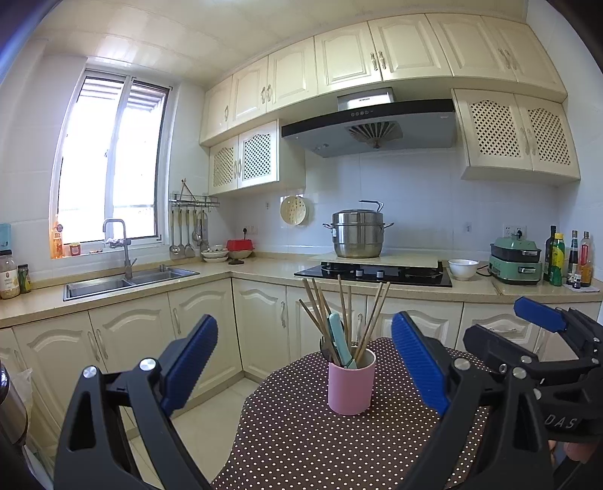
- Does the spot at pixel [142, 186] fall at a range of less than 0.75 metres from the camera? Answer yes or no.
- No.
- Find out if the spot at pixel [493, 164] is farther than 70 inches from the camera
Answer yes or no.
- No.
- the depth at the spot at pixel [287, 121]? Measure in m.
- About 1.372 metres.
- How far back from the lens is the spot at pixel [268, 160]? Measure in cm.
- About 142.9 centimetres.
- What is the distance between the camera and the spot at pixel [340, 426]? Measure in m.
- About 0.312 metres.
